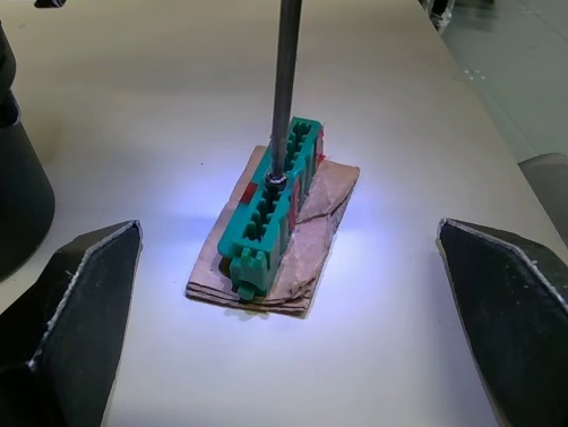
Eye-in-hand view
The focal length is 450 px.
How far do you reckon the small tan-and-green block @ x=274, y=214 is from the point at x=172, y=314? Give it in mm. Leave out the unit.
30
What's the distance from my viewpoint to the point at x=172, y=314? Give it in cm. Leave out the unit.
9.3
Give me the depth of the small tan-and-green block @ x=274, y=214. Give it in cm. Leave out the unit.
9.2
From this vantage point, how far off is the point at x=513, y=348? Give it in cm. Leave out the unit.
7.7
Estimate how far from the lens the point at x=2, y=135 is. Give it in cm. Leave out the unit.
8.4
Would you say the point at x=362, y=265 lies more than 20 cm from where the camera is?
no
